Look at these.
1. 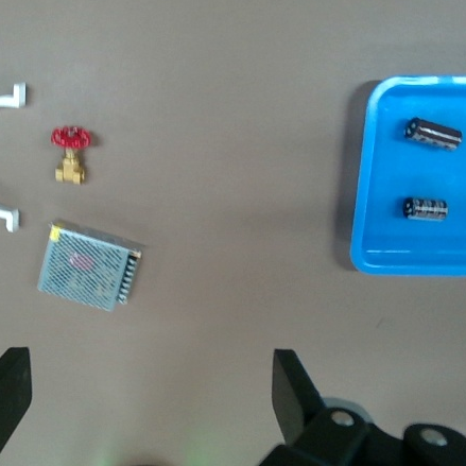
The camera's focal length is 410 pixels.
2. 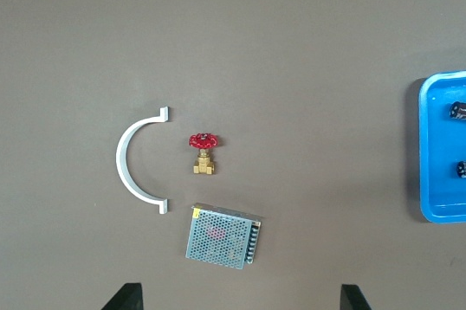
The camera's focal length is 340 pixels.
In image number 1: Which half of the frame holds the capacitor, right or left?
Right
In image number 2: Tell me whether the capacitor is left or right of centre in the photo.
Right
